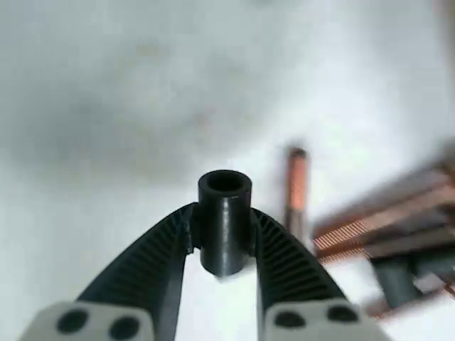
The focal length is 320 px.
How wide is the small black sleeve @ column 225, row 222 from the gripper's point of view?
Maybe 2.0 cm.
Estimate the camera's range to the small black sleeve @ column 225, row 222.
Roughly 12.1 cm.
